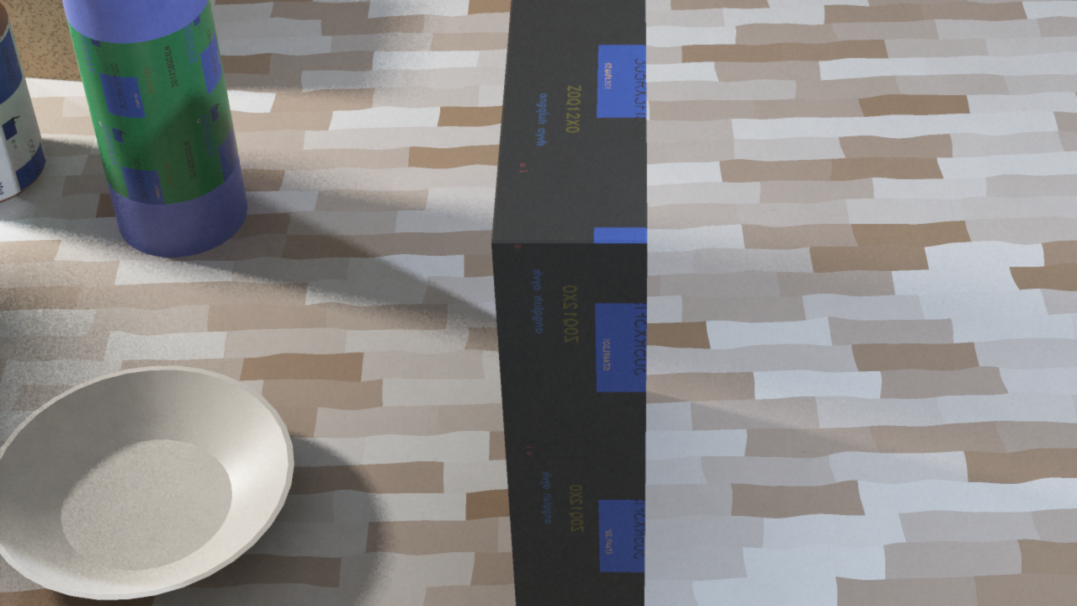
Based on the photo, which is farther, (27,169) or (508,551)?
(27,169)

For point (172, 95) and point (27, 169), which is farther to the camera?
point (27, 169)

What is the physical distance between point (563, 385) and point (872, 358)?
1.088ft

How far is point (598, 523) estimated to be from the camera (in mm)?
782

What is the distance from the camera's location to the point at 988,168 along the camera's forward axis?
112.2cm

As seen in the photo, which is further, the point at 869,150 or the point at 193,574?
the point at 869,150

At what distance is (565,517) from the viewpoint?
78.0 centimetres

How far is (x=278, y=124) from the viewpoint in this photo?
117.5cm

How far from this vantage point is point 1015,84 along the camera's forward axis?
1.179 meters

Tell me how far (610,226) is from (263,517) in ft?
1.033

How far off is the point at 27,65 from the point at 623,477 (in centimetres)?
61.6

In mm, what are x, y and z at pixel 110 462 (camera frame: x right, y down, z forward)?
(-218, 81, 971)

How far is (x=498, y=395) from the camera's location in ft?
3.287

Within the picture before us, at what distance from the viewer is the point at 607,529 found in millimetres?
785

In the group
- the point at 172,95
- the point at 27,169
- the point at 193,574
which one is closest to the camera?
the point at 193,574

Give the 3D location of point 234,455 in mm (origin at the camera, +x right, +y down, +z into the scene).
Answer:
(-155, 78, 967)

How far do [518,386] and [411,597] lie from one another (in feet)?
0.711

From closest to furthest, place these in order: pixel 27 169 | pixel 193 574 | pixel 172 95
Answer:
pixel 193 574
pixel 172 95
pixel 27 169

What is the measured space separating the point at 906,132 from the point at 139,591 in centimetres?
54.0

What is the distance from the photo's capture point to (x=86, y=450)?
3.193 ft

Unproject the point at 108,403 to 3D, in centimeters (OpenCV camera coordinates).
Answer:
(-22.2, 5.2, 98.4)

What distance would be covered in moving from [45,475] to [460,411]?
0.213m

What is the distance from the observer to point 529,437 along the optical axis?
0.747 meters
